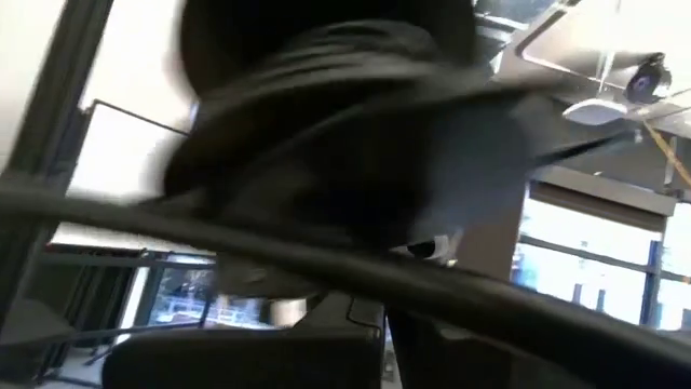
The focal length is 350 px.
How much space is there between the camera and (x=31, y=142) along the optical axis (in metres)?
0.39

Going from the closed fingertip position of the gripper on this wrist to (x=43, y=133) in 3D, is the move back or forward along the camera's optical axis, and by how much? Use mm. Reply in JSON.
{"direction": "forward", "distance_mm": 284}

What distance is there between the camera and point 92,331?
2.33 meters

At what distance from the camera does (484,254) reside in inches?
129.68

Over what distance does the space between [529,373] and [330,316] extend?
0.04 metres

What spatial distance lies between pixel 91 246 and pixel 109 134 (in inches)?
28.54

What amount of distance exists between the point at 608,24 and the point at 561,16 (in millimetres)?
330

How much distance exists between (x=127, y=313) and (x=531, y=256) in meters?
3.57

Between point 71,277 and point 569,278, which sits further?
point 569,278

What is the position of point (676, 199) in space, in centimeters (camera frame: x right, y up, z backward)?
(312.9, -4.1, -332.5)

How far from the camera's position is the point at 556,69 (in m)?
3.05

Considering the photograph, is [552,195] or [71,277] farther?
[552,195]

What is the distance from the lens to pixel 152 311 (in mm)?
2845

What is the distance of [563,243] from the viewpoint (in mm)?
3380

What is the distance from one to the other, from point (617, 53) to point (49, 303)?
172.01 inches

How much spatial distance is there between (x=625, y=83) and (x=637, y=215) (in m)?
1.30

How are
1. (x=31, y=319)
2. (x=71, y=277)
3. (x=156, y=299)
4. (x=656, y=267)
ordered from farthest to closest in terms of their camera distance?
(x=656, y=267), (x=156, y=299), (x=71, y=277), (x=31, y=319)

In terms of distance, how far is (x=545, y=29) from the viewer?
2717mm

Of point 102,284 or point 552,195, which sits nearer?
point 102,284

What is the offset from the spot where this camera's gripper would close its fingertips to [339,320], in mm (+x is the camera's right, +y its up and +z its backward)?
(-13, -3, 49)

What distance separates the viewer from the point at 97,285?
2.31 meters

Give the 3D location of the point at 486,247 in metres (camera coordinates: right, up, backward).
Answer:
(1.274, -0.501, -3.294)

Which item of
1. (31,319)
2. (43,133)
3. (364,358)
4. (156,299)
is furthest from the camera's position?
(156,299)

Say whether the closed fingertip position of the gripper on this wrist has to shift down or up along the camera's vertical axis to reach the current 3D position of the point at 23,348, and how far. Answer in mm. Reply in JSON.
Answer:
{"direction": "down", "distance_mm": 606}

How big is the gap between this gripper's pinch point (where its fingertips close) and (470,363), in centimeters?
6.3

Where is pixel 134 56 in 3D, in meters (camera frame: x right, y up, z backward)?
(-1.632, 1.036, -2.580)

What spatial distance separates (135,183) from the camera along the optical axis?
7.745 feet
